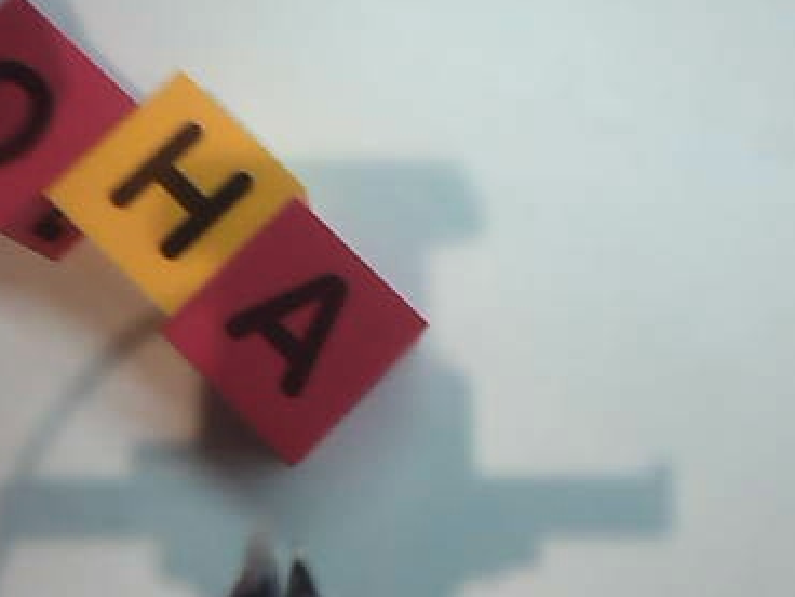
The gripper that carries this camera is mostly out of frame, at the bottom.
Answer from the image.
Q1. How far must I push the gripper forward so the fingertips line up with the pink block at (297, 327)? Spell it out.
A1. one hundred thirty-nine millimetres

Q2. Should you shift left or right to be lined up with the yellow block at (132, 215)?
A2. left

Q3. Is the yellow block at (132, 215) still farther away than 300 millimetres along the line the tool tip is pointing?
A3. no

